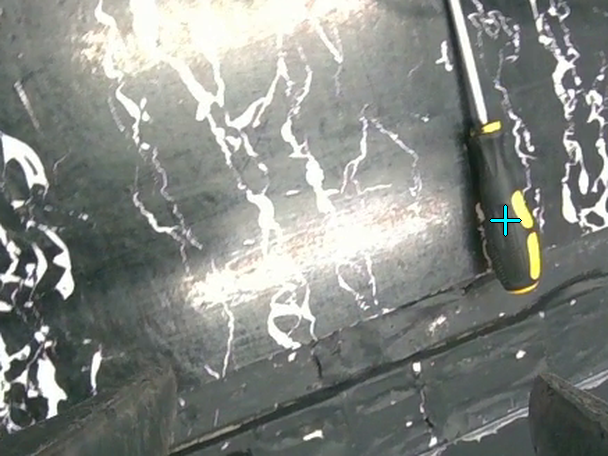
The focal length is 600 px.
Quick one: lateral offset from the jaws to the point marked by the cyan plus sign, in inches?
To line the gripper up with the point marked by the cyan plus sign, it needs to move 3.4 inches to the right.
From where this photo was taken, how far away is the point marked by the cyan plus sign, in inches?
The point marked by the cyan plus sign sits 13.7 inches from the camera.
